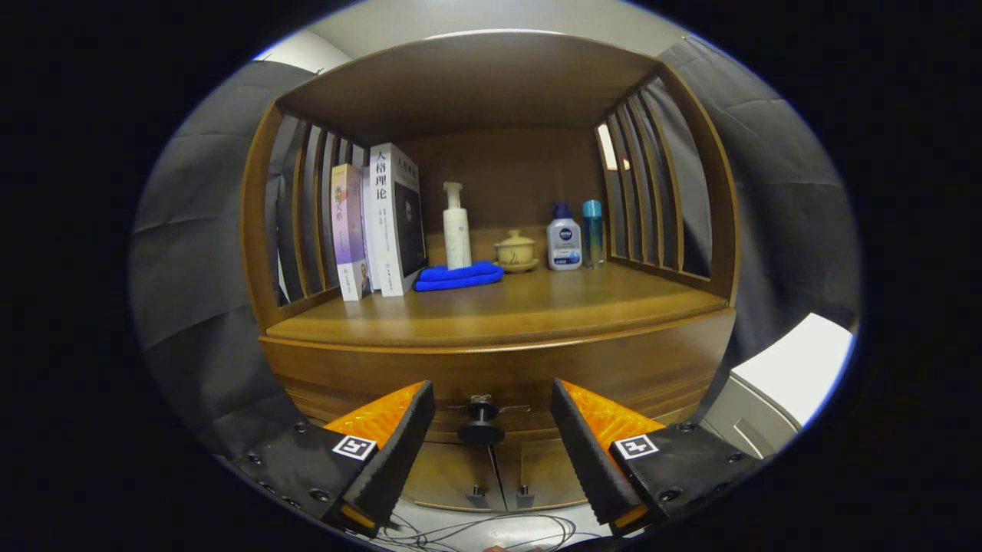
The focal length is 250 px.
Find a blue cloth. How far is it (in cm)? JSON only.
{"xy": [438, 278], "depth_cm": 36.6}
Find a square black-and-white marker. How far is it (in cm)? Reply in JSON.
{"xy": [353, 447], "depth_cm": 6.3}
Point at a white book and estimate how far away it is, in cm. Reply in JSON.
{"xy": [397, 215], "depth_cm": 34.7}
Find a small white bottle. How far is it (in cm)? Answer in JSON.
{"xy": [564, 238], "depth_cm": 42.7}
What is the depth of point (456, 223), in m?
0.42
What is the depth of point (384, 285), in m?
0.35
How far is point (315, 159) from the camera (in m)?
0.29
